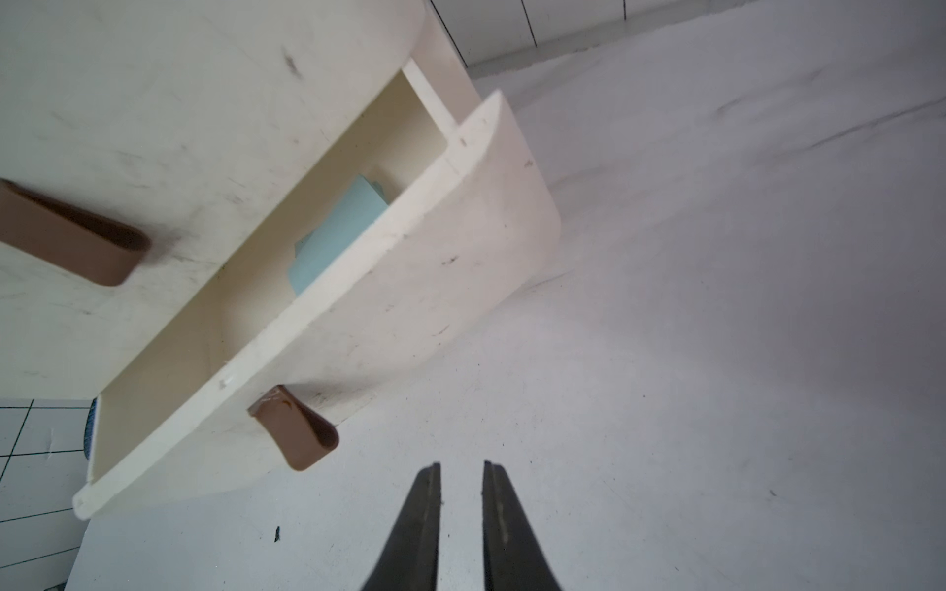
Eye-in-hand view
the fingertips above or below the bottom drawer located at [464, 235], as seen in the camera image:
below
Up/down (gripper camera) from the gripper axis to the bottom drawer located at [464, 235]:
up
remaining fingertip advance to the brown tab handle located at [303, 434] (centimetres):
3.3
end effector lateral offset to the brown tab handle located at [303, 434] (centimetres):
left 6.4
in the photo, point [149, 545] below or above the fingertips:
below
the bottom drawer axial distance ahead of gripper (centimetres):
4.9
